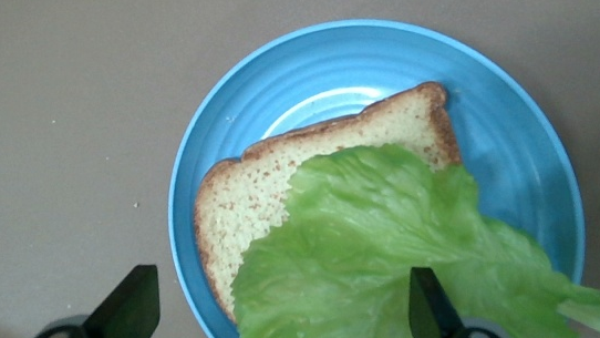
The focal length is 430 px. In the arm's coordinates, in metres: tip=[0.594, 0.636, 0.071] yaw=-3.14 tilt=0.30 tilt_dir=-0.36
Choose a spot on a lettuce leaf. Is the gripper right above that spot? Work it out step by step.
Lettuce leaf: pixel (320, 286)
Going straight down, the gripper lands at: (288, 277)
Error right in the image ≈ 0.012 m
Error up in the image ≈ -0.002 m
Image right, in the arm's axes = (cos(yaw), sin(yaw)) = (cos(-3.14), sin(-3.14)) = (-1.000, -0.002)
Image up, in the arm's axes = (-sin(yaw), cos(yaw)) = (0.002, -1.000)
Move = error right * image right + error up * image up = 0.012 * (-1.000, -0.002) + (-0.002) * (0.002, -1.000) = (-0.012, 0.002) m
Goal = tip + move = (0.594, 0.636) + (-0.012, 0.002) = (0.582, 0.638) m
Length of the move = sqrt((-0.012)^2 + 0.002^2) = 0.012 m
Lined up (within 0.02 m)? 0.012 < 0.02, so yes
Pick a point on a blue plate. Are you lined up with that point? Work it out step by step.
Blue plate: pixel (322, 70)
Going straight down, the gripper lands at: (288, 277)
Error right in the image ≈ -0.003 m
Error up in the image ≈ 0.085 m
Image right, in the arm's axes = (cos(yaw), sin(yaw)) = (cos(-3.14), sin(-3.14)) = (-1.000, -0.002)
Image up, in the arm's axes = (-sin(yaw), cos(yaw)) = (0.002, -1.000)
Move = error right * image right + error up * image up = -0.003 * (-1.000, -0.002) + 0.085 * (0.002, -1.000) = (0.003, -0.085) m
Goal = tip + move = (0.594, 0.636) + (0.003, -0.085) = (0.597, 0.551) m
Length of the move = sqrt(0.003^2 + (-0.085)^2) = 0.085 m
Lined up (within 0.02 m)? 0.085 >= 0.02, so no
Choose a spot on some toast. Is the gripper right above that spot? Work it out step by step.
Toast: pixel (241, 194)
Going straight down, the gripper lands at: (288, 277)
Error right in the image ≈ -0.043 m
Error up in the image ≈ 0.022 m
Image right, in the arm's axes = (cos(yaw), sin(yaw)) = (cos(-3.14), sin(-3.14)) = (-1.000, -0.002)
Image up, in the arm's axes = (-sin(yaw), cos(yaw)) = (0.002, -1.000)
Move = error right * image right + error up * image up = -0.043 * (-1.000, -0.002) + 0.022 * (0.002, -1.000) = (0.043, -0.022) m
Goal = tip + move = (0.594, 0.636) + (0.043, -0.022) = (0.637, 0.614) m
Length of the move = sqrt(0.043^2 + (-0.022)^2) = 0.048 m
Lined up (within 0.02 m)? 0.048 >= 0.02, so no
